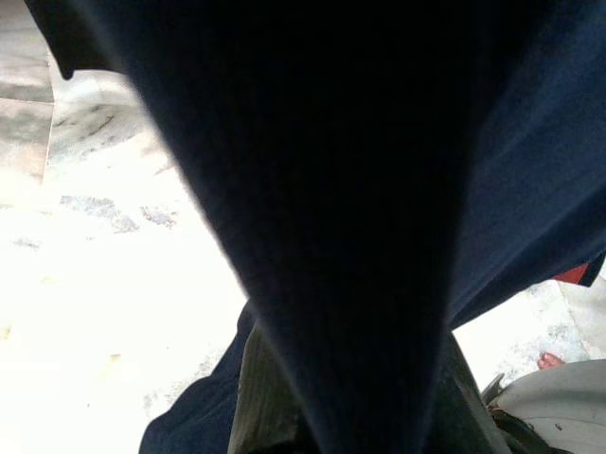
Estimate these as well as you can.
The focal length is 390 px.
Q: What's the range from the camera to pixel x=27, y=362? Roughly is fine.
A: 0.68 m.
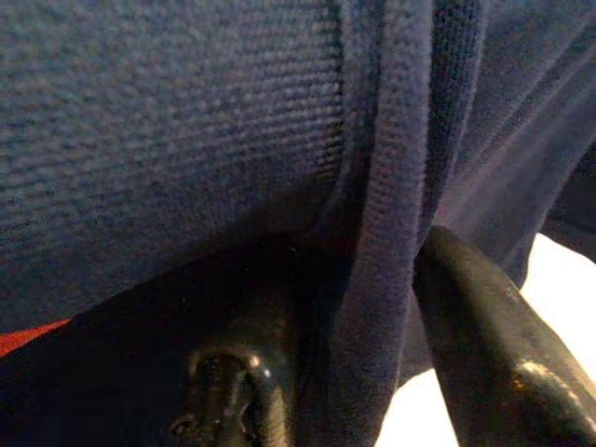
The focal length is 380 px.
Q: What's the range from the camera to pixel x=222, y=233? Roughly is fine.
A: 0.06 m.
